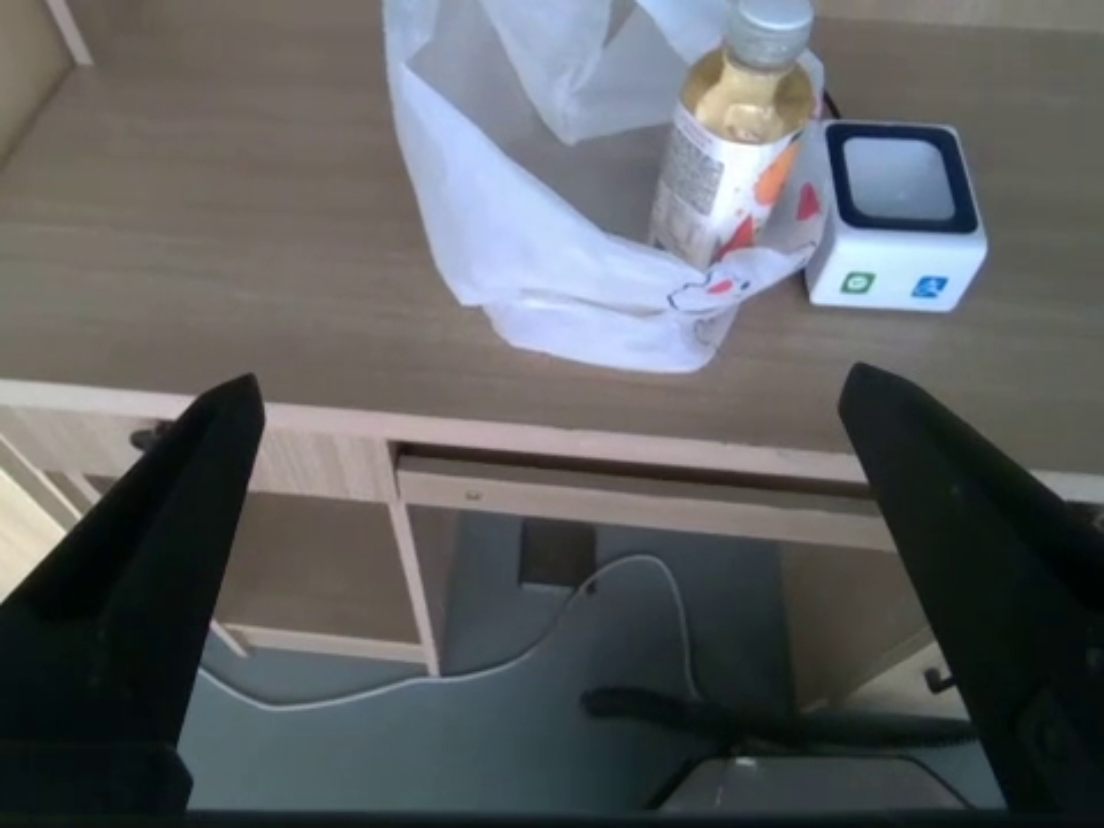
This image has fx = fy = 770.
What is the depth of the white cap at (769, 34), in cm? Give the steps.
Actual size ≈ 3.7 cm
Opposite edges: (727, 34), (808, 34)
Apparent size = 808 - 727 = 81 px
Depth = focal length · actual size / apparent size = 770 · 3.7 / 81 = 35.2 cm
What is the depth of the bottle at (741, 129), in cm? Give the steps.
Actual size ≈ 6.5 cm
Opposite edges: (678, 106), (795, 149)
Apparent size = √((795 - 678)² + (149 - 106)²) = 125 px
Depth = focal length · actual size / apparent size = 770 · 6.5 / 125 = 40.0 cm
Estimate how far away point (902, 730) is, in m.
0.964
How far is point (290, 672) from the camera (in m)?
1.055
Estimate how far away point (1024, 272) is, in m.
0.515
